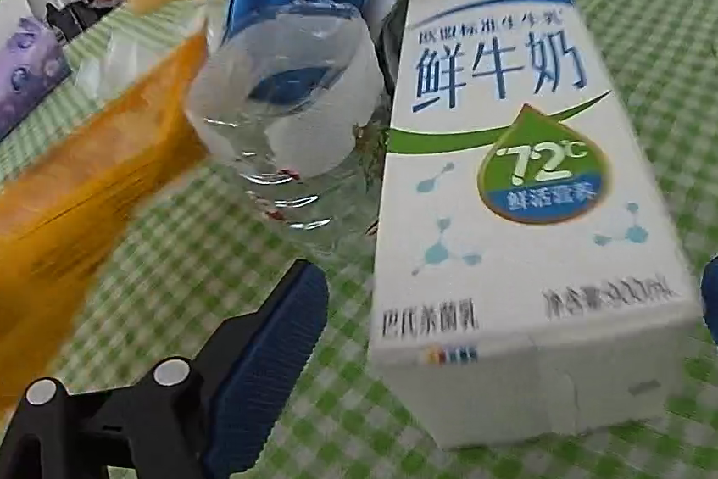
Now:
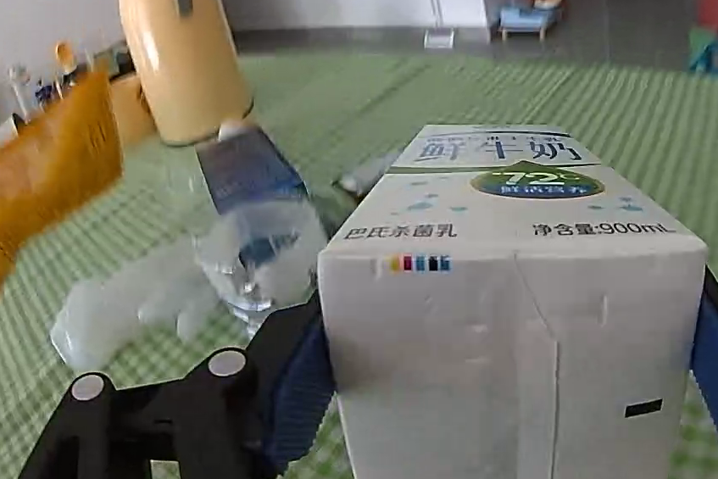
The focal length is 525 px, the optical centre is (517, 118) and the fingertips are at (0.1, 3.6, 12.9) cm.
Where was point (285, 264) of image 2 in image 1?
[316, 114]
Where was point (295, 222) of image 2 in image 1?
[337, 50]
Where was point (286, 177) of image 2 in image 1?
out of view
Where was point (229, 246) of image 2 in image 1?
[235, 85]
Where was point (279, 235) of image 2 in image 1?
[312, 68]
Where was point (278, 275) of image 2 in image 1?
[303, 135]
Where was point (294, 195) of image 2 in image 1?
[339, 9]
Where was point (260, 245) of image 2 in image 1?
[283, 83]
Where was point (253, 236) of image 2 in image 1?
[273, 68]
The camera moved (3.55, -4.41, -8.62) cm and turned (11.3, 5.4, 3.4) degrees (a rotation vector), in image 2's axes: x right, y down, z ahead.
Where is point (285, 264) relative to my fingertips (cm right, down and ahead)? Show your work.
In image 1: (316, 114)
Lens distortion: too large to triangulate
Estimated depth ≈ 24.1 cm
Right of the camera ≈ -11.8 cm
Down from the camera ≈ 7.4 cm
Offset = (right, down, depth) - fingertips = (-11.8, 7.4, 24.1) - (0.1, 3.6, 12.9) = (-11.9, 3.8, 11.2) cm
If I closed now, would that point be between the fingertips? no
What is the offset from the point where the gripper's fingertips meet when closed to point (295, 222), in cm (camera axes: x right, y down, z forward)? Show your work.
In image 1: (337, 50)
Lens distortion: too large to triangulate
Estimated depth ≈ 26.3 cm
Right of the camera ≈ -12.1 cm
Down from the camera ≈ 5.7 cm
Offset = (right, down, depth) - fingertips = (-12.1, 5.7, 26.3) - (0.1, 3.6, 12.9) = (-12.2, 2.1, 13.4) cm
If I closed now, would that point be between the fingertips? no
